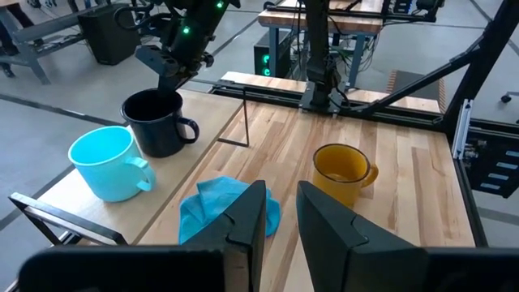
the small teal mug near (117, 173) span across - 8cm.
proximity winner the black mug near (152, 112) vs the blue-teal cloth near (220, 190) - The black mug.
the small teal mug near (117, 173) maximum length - 11cm.
